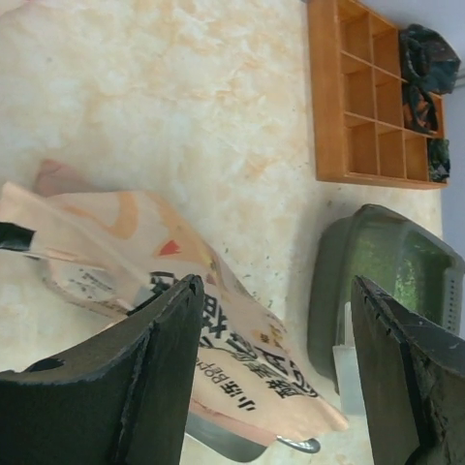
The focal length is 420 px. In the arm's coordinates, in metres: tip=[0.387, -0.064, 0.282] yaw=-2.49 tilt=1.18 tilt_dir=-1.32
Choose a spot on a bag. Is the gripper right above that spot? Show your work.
Bag: pixel (117, 246)
Where the gripper would land: (126, 289)
Error right in the image ≈ -0.010 m
Error up in the image ≈ 0.024 m
Image right, in the arm's axes = (cos(yaw), sin(yaw)) = (cos(-2.49), sin(-2.49)) = (-0.795, -0.606)
Image up, in the arm's axes = (-sin(yaw), cos(yaw)) = (0.606, -0.795)
Move = error right × image right + error up × image up = -0.010 × (-0.795, -0.606) + 0.024 × (0.606, -0.795) = (0.022, -0.013) m
Goal = tip + move = (0.387, -0.064) + (0.022, -0.013) = (0.409, -0.077) m
Length of the move = √(0.022² + (-0.013)²) = 0.026 m
Lined up (within 0.02 m)? 0.026 ≥ 0.02, so no
